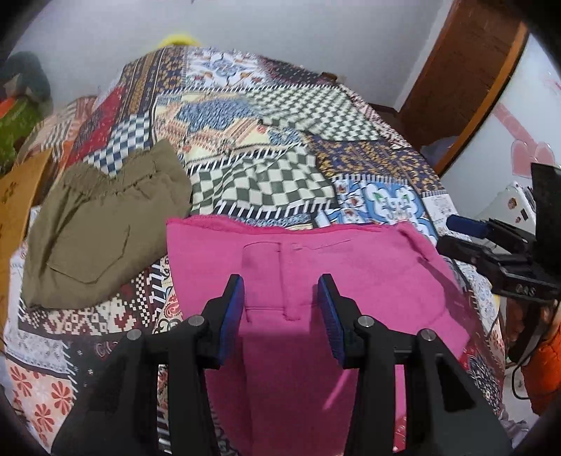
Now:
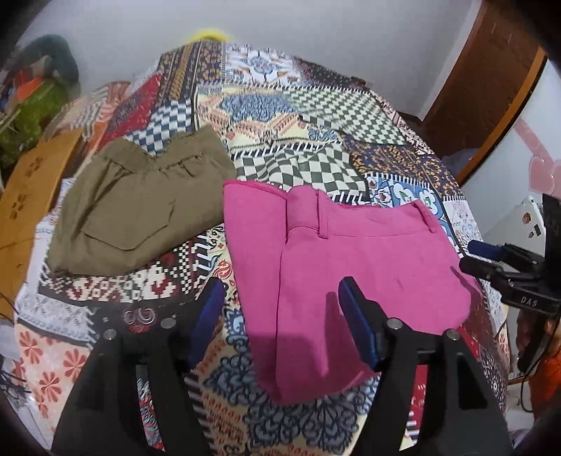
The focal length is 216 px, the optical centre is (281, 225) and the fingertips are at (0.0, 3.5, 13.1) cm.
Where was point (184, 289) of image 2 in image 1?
[144, 322]
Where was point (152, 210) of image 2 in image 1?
[109, 239]
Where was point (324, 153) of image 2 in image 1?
[286, 159]
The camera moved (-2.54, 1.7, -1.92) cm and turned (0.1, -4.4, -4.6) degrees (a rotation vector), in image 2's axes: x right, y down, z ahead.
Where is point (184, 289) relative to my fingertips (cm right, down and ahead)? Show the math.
Same point in image 1: (144, 322)
Lens distortion: too large to triangulate
Depth: about 16.9 cm
Right of the camera: about -8.5 cm
Down from the camera: about 5.6 cm
Offset = (right, down, depth) - fingertips = (-8.5, 5.6, 16.9) - (0.0, 3.5, 13.1) = (-8.5, 2.1, 3.8) cm
Between the fingers? no
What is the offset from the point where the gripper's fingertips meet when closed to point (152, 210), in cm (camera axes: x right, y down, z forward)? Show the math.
Same point in image 1: (109, 239)
Lens distortion: too large to triangulate
Depth: about 20.0 cm
Right of the camera: about -13.8 cm
Down from the camera: about -1.7 cm
Offset = (right, down, depth) - fingertips = (-13.8, -1.7, 20.0) - (0.0, 3.5, 13.1) = (-13.8, -5.2, 6.9) cm
Between the fingers? no
